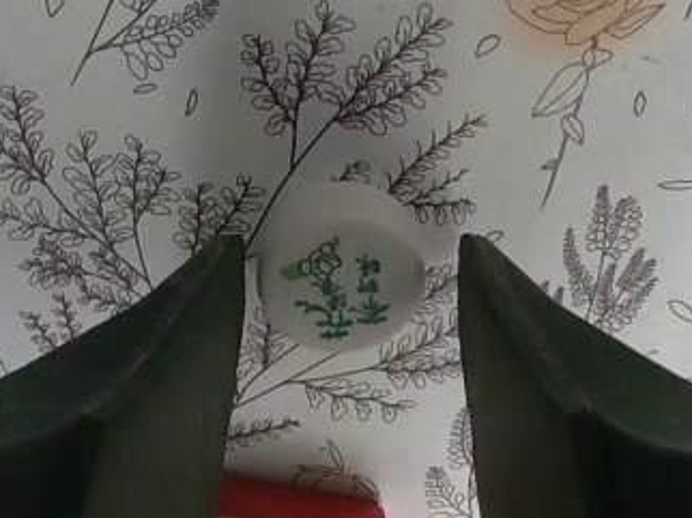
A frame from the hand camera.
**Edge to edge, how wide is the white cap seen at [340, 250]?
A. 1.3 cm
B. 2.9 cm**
B.

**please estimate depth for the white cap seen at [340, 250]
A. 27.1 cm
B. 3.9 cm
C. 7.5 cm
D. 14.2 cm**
D.

